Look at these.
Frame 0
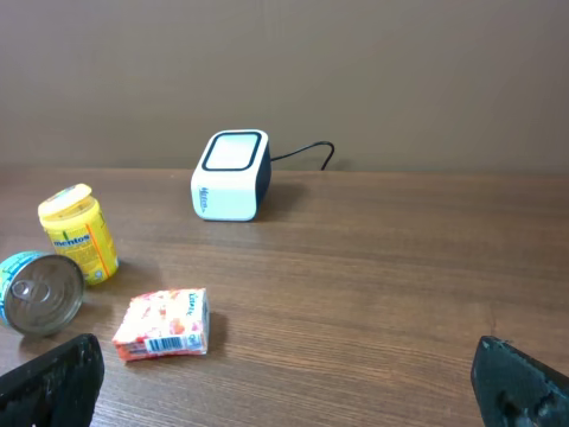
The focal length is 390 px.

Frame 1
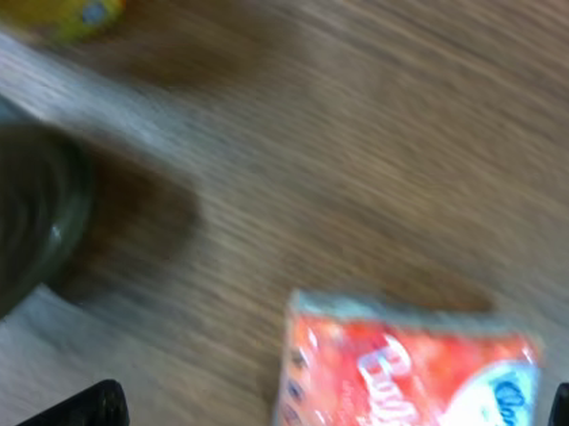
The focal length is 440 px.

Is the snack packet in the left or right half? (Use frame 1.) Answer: right
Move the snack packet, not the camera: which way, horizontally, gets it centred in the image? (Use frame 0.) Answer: right
